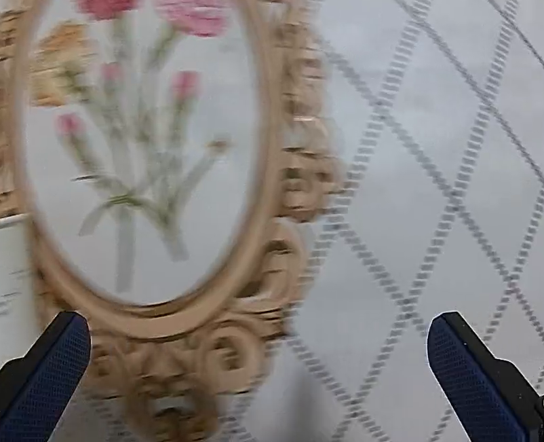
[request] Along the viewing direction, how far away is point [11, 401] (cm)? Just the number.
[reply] 7.0
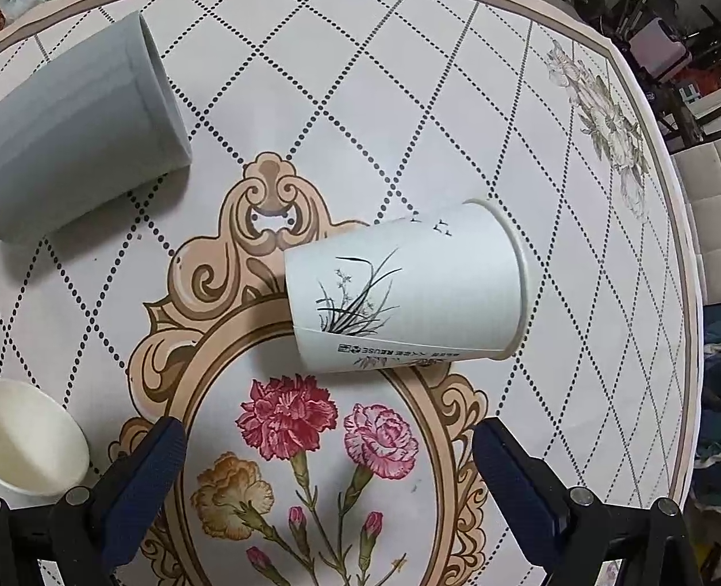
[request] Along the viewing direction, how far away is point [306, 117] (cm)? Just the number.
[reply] 18.7
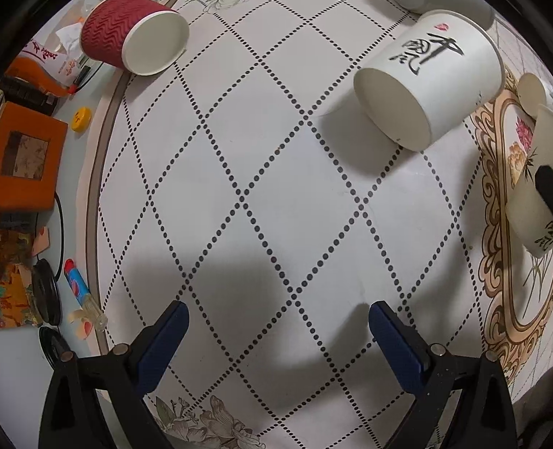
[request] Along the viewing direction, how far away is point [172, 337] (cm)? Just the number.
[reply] 8.3
